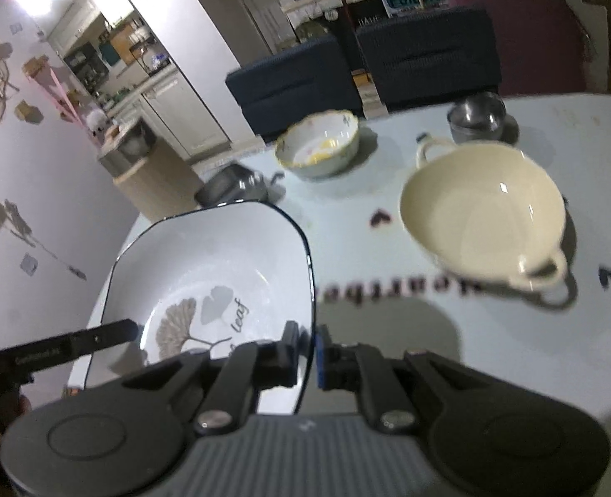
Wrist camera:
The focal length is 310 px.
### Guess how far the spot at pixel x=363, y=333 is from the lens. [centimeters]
Somewhere near 29.1 cm.

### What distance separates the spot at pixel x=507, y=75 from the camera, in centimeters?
Looks like 120.7 cm.

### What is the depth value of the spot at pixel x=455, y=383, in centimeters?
It's 6.9 cm away.

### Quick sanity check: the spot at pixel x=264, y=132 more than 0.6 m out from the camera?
Yes.

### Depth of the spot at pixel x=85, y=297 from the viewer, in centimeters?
Its depth is about 83.6 cm.

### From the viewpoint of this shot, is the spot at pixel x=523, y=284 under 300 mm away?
Yes.

